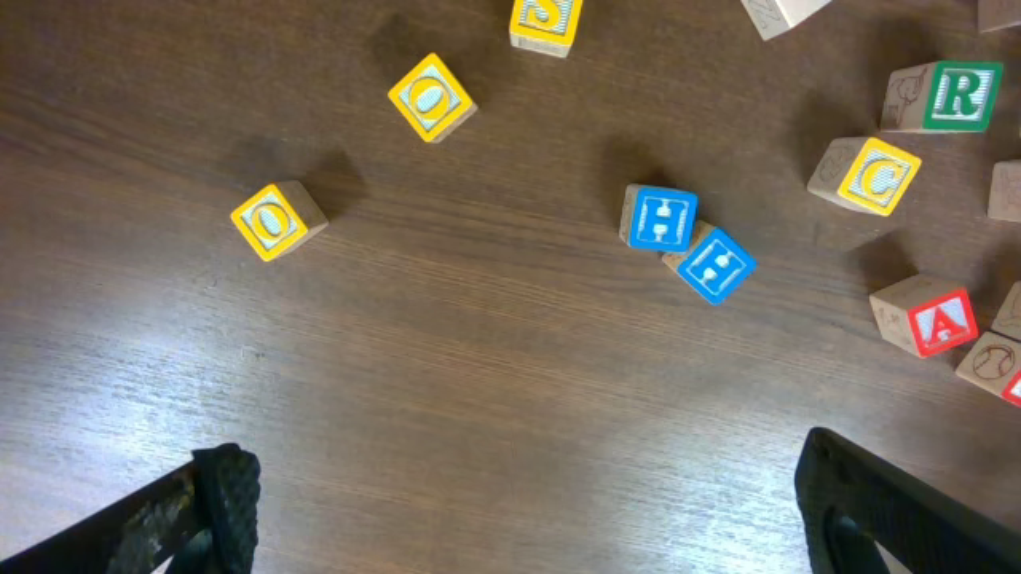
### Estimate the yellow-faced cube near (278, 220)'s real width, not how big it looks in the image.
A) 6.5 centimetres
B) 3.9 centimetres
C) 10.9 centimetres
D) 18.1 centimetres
B

